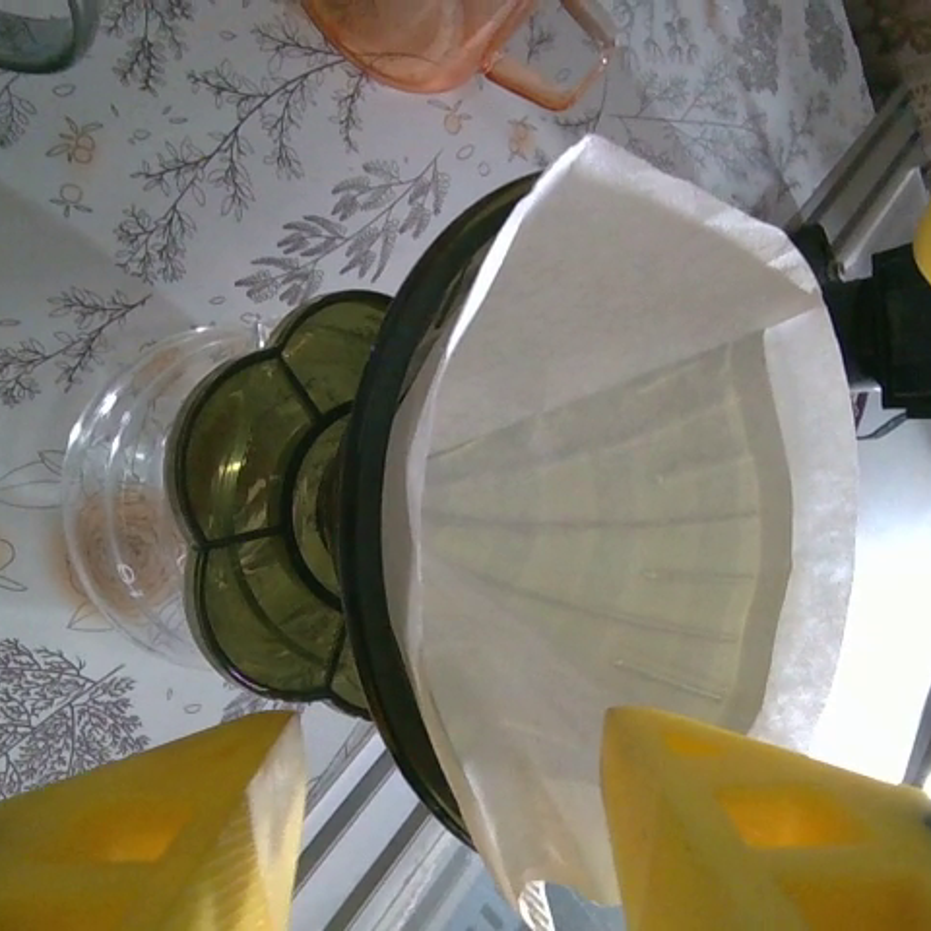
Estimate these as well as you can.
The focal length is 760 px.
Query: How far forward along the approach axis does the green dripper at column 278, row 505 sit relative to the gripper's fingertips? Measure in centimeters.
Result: 6.7 centimeters
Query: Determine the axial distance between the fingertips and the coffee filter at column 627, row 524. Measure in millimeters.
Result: 61 millimeters
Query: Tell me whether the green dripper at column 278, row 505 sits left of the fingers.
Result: yes
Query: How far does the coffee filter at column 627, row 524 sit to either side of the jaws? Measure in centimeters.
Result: 3.5 centimeters to the right
